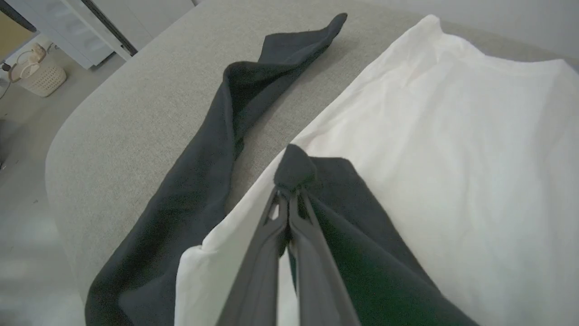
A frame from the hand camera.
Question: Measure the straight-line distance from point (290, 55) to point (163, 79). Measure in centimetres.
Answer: about 18.1 cm

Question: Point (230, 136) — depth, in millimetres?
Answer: about 183 mm

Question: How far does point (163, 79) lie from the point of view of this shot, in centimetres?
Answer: about 29.3 cm

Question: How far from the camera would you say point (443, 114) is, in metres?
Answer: about 0.143 m

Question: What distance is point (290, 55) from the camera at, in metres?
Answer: about 0.229 m

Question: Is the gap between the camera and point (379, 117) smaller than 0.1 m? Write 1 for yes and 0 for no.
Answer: 0

